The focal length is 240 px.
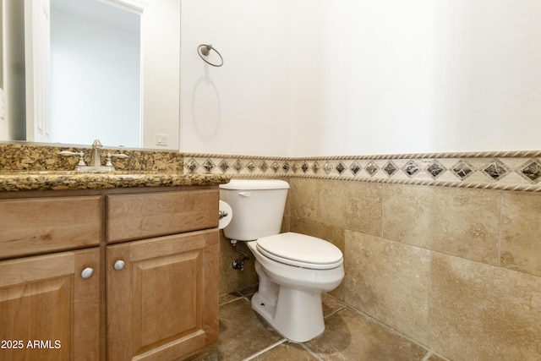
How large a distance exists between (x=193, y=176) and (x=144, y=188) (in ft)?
0.52

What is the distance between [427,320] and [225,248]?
1.12 metres

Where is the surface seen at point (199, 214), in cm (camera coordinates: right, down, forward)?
(-27, 13, 92)

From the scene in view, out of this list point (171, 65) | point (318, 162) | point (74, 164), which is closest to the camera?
point (74, 164)

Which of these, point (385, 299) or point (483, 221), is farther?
point (385, 299)

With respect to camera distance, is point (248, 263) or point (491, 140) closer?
point (491, 140)

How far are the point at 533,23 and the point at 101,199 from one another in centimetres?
156

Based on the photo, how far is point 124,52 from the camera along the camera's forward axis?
1294mm

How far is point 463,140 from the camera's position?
1.02 metres

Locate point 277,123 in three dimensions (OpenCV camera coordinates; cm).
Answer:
(5, -42, 178)

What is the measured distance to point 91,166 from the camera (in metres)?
1.15

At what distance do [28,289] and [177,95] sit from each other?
42.1 inches

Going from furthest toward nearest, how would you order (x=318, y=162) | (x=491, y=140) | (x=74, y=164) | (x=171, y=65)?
1. (x=318, y=162)
2. (x=171, y=65)
3. (x=74, y=164)
4. (x=491, y=140)

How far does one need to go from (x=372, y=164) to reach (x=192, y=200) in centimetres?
97

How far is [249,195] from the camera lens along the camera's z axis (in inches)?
54.8

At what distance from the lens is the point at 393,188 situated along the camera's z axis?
1248mm

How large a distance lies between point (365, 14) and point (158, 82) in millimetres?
1215

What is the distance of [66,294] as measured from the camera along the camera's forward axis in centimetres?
69

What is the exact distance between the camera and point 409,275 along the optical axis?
118 cm

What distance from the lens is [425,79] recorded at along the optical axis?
3.71 ft

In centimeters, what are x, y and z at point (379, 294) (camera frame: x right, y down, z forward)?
(59, 61, 131)

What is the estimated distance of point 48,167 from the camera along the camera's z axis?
1075 millimetres

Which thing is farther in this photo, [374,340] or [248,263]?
[248,263]
